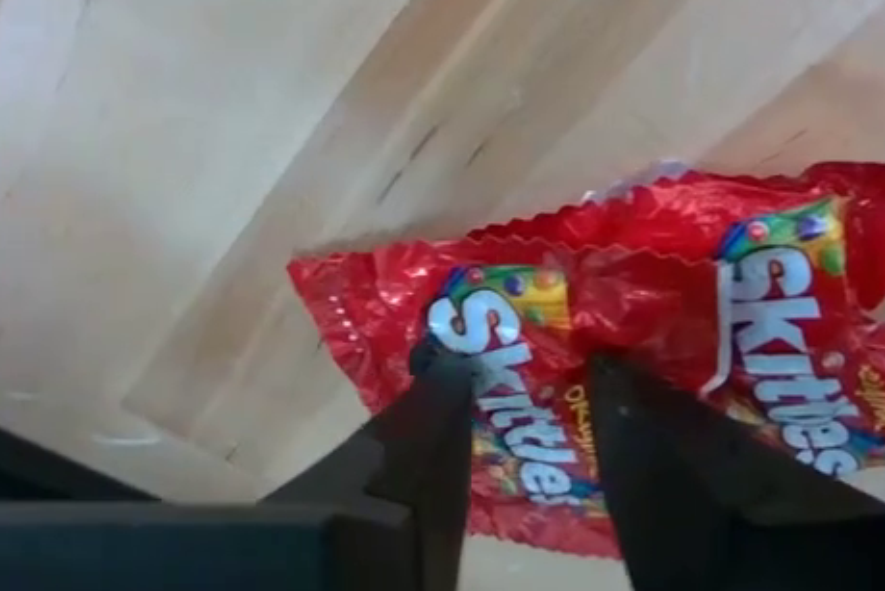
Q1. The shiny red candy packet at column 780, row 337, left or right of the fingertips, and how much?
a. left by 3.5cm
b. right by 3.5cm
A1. b

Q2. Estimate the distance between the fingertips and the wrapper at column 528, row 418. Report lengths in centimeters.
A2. 0.9cm

